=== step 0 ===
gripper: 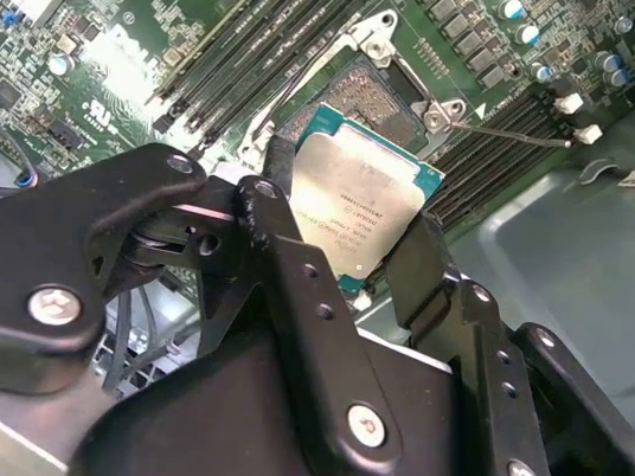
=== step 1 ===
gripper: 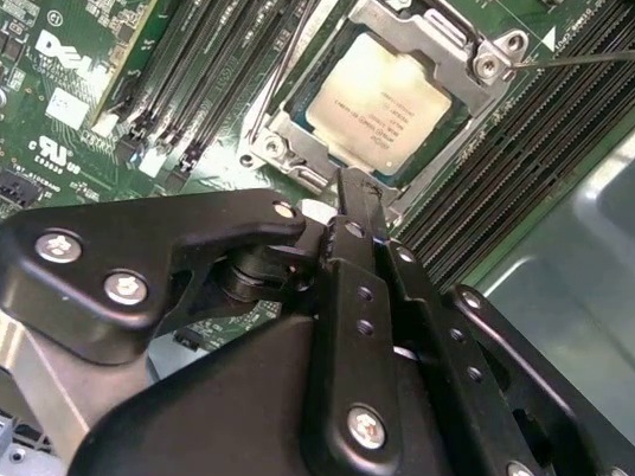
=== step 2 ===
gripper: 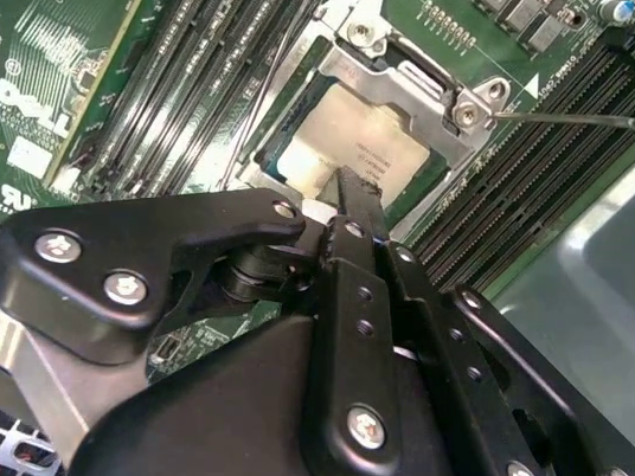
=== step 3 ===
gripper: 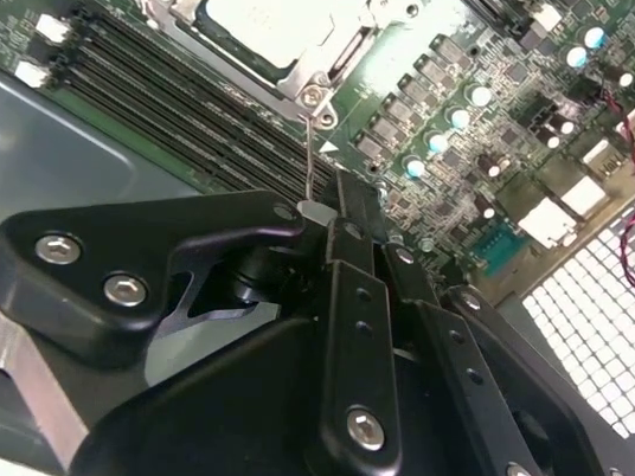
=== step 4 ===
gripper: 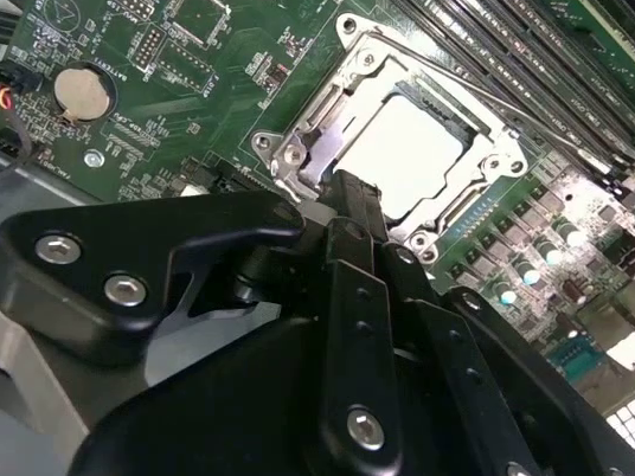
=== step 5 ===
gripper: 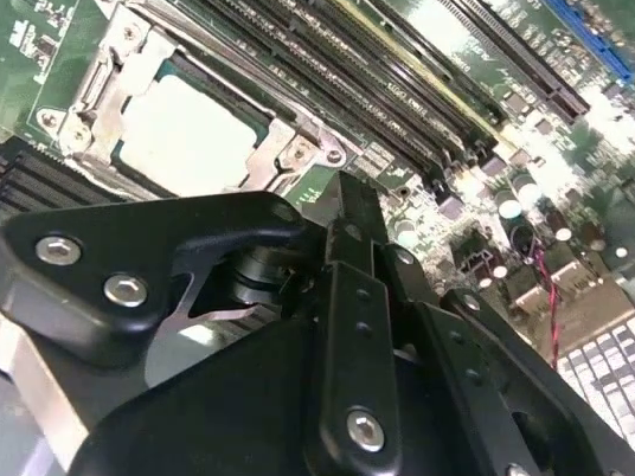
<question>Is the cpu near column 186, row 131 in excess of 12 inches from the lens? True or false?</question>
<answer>False.</answer>
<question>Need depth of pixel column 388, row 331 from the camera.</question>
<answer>3.4 inches.</answer>
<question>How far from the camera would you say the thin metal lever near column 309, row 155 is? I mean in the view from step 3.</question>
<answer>8.4 inches.</answer>
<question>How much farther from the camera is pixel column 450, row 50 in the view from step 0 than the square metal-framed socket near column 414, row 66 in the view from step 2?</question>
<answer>2.8 inches.</answer>
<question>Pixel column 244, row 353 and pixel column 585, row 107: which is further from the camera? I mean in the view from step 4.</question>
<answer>Pixel column 585, row 107.</answer>
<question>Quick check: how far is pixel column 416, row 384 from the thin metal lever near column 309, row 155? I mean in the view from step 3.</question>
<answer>5.7 inches.</answer>
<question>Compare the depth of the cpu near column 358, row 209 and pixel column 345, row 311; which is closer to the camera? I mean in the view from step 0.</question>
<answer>Pixel column 345, row 311.</answer>
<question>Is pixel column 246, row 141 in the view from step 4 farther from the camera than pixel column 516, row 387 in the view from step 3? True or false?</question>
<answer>True.</answer>
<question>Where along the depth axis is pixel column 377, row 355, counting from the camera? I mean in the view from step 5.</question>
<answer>3.1 inches.</answer>
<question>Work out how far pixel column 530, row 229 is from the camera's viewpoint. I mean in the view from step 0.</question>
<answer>9.7 inches.</answer>
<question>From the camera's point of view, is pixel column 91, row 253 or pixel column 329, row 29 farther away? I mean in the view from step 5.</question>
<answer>Pixel column 329, row 29.</answer>
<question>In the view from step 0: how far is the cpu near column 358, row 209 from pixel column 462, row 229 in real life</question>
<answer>5.7 inches.</answer>
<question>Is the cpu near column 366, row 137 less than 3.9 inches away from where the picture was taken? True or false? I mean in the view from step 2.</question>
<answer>False.</answer>
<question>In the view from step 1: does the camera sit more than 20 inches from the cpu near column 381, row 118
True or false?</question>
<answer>False.</answer>
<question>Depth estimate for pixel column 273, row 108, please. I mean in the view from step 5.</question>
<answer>6.7 inches.</answer>
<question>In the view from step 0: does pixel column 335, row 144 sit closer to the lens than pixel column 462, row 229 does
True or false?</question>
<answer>True.</answer>
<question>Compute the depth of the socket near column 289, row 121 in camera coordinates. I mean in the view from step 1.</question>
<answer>7.0 inches.</answer>
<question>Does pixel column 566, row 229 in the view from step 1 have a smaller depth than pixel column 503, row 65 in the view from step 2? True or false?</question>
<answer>False.</answer>
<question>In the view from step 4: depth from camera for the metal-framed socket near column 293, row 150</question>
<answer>7.5 inches.</answer>
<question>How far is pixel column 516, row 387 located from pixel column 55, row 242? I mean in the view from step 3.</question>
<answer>3.6 inches.</answer>
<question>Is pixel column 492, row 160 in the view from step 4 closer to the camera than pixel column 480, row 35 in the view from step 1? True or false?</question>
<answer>False.</answer>
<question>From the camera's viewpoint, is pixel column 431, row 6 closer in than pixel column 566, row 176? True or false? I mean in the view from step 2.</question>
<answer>True.</answer>
